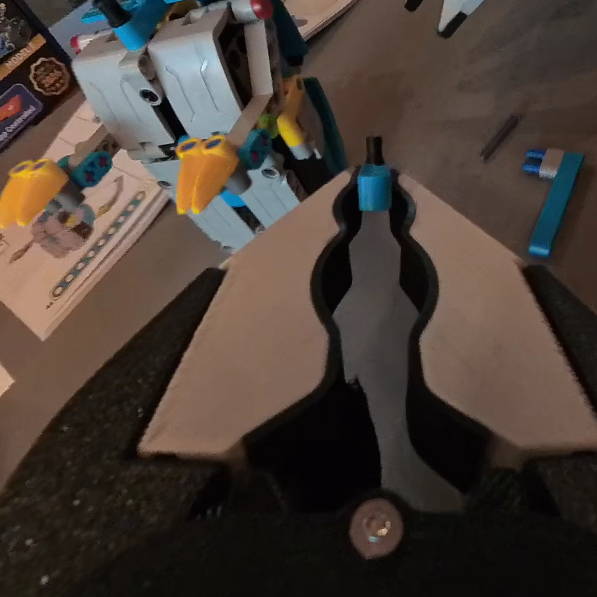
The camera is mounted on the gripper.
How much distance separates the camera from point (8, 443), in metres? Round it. About 0.25 metres.
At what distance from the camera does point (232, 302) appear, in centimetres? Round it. About 9 centimetres.
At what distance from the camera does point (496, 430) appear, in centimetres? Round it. About 7 centimetres.
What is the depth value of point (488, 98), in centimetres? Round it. About 23 centimetres.
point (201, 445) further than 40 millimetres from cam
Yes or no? Yes.
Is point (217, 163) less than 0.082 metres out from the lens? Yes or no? No.
